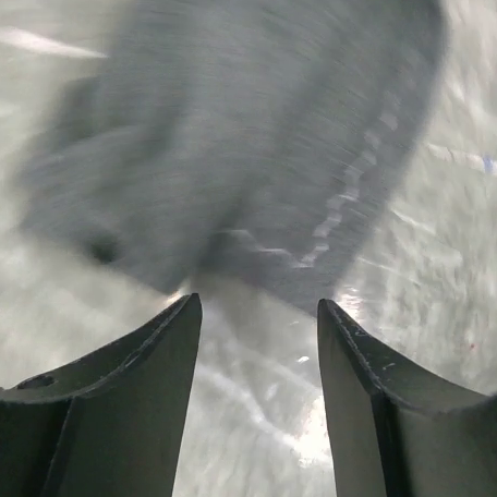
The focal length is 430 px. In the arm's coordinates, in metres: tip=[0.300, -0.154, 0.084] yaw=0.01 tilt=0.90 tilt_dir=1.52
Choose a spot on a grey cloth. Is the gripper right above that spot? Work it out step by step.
Grey cloth: pixel (229, 146)
Going straight down, the gripper lands at: (253, 294)
Error right in the picture: about -0.013 m
Error up in the picture: about 0.073 m
Picture right, in the arm's axes = (cos(yaw), sin(yaw)) = (cos(0.01), sin(0.01)) = (1.000, 0.010)
Picture up, in the arm's axes = (-sin(yaw), cos(yaw)) = (-0.010, 1.000)
Move = error right * picture right + error up * picture up = -0.013 * (1.000, 0.010) + 0.073 * (-0.010, 1.000) = (-0.014, 0.073) m
Goal = tip + move = (0.300, -0.154) + (-0.014, 0.073) = (0.286, -0.081) m
Distance to move = sqrt((-0.014)^2 + 0.073^2) = 0.074 m
Lined up (within 0.02 m)? 0.074 >= 0.02, so no
